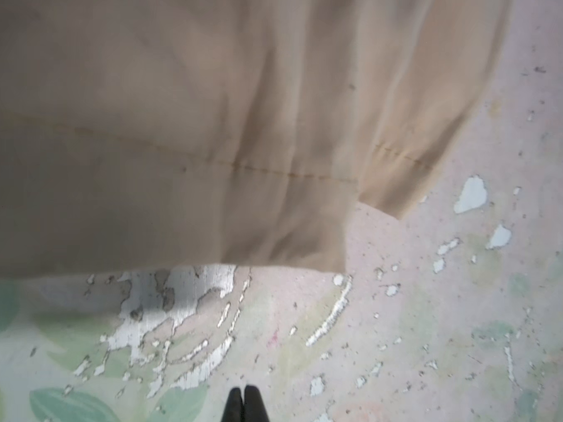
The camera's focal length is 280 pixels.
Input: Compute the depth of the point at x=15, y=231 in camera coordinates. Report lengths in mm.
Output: The point at x=15, y=231 sits about 86mm away.
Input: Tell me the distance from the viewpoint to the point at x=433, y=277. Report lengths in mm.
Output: The camera is 168mm from the point at x=433, y=277.
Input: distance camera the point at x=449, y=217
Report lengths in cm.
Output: 16.3cm.
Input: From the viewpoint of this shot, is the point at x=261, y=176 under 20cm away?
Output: yes
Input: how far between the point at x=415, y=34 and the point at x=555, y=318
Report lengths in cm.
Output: It's about 21.6cm.
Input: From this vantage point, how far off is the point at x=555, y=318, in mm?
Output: Somewhere near 220mm.
